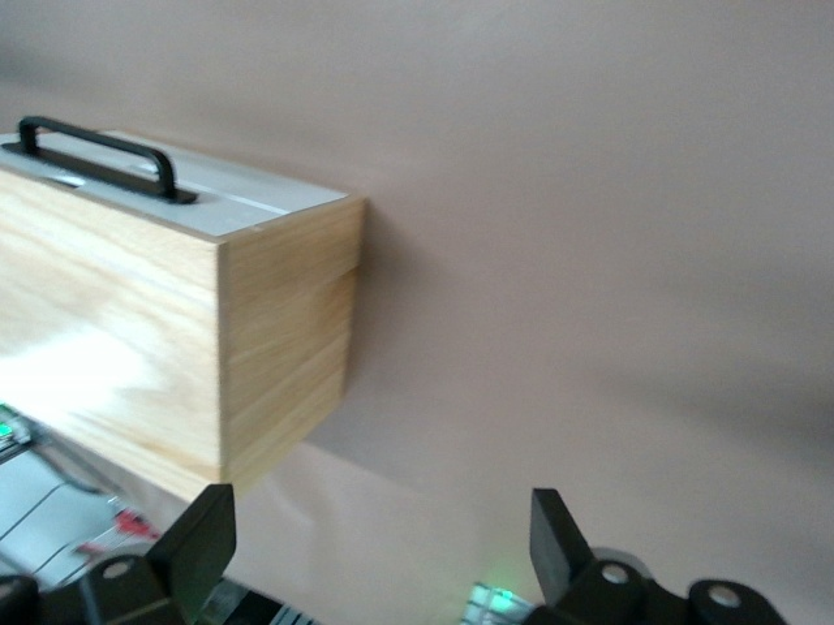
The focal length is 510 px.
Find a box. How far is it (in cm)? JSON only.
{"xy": [158, 327], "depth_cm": 37.7}
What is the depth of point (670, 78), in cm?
37.7
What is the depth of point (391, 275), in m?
0.527
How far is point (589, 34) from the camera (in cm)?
38.7
